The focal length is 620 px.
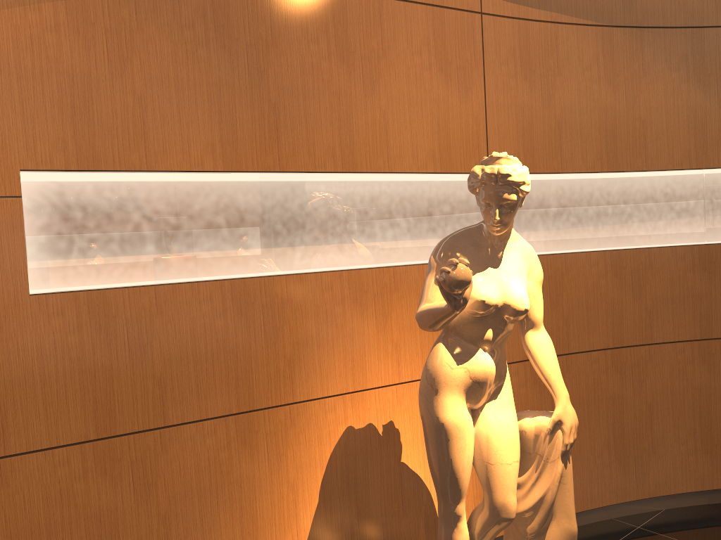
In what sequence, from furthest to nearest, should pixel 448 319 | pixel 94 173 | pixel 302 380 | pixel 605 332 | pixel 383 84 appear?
pixel 605 332, pixel 383 84, pixel 302 380, pixel 94 173, pixel 448 319

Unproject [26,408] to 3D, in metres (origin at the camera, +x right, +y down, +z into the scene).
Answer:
(-1.09, 0.45, 2.03)

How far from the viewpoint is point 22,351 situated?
2026 mm

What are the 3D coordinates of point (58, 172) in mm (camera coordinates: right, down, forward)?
(-1002, -324, 2074)

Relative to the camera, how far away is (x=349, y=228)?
2.60m

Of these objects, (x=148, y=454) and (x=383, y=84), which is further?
(x=383, y=84)

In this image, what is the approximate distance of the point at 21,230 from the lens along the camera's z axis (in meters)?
2.02

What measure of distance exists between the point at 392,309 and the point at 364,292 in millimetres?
158

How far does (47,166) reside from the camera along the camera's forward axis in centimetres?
205

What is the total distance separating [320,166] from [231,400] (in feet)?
3.23

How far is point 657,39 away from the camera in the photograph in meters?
3.27

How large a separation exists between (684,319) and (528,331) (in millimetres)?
1582

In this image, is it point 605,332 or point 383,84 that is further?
point 605,332

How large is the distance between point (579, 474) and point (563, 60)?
6.93 ft

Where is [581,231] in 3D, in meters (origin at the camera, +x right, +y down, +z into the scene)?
(1.13, -0.20, 3.19)

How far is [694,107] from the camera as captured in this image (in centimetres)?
331

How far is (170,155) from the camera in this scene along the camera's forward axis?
2243mm

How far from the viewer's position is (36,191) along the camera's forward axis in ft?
6.70

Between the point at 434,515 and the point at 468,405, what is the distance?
0.90 metres

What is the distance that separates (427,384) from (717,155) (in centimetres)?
228

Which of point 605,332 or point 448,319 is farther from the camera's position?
point 605,332

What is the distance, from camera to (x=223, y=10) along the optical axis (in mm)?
2328

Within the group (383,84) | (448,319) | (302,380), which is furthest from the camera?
(383,84)
